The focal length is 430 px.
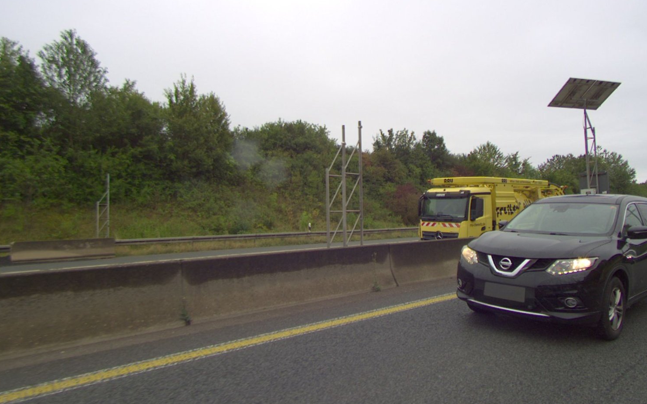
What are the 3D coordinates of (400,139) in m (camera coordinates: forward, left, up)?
(52.73, -9.49, 7.32)

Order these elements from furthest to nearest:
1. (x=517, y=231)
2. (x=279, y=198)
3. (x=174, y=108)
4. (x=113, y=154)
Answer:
(x=279, y=198)
(x=174, y=108)
(x=113, y=154)
(x=517, y=231)

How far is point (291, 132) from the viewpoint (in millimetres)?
44829

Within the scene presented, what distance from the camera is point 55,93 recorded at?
89.8ft

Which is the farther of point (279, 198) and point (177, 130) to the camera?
point (279, 198)

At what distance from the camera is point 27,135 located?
91.2ft

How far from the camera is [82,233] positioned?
81.7ft

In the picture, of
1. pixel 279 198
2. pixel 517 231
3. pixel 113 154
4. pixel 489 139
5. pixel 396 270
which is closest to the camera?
pixel 517 231

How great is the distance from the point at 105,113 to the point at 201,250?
42.7ft

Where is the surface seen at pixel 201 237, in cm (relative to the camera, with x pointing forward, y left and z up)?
(2453, 686, -193)

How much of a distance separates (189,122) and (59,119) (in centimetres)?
843

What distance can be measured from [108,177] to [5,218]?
243 inches

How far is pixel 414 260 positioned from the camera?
28.0 feet

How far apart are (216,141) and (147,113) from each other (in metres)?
7.40

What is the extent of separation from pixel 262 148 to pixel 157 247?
20.0 meters

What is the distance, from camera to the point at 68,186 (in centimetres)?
2527

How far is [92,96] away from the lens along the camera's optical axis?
1103 inches

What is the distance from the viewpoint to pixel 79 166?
29.1 metres

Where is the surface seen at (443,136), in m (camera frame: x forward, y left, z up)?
(56.11, -15.74, 8.22)

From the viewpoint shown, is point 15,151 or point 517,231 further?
point 15,151

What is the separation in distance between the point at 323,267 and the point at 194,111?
30.4 metres

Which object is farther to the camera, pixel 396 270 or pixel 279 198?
pixel 279 198

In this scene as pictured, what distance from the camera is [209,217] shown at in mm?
30756
